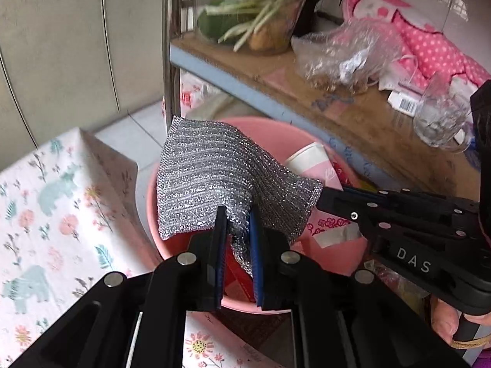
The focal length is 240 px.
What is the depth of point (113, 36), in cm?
71.5
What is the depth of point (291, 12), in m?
0.349
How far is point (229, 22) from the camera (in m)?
0.343
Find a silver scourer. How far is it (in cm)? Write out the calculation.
Position in the image: (211, 165)
Edge pixels: (159, 167), (305, 225)
Size in the image = sqrt((305 - 159)^2 + (225 - 167)^2) = 157 px
Physical size ≈ 10.1 cm
Depth = focal length * physical size / size in the image = 240 * 10.1 / 157 = 15.4 cm
